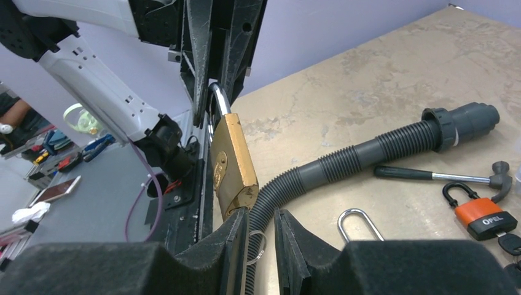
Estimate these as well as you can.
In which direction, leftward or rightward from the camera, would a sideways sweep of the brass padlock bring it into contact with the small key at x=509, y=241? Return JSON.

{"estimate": "rightward"}

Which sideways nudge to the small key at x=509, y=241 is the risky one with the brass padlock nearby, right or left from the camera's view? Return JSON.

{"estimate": "left"}

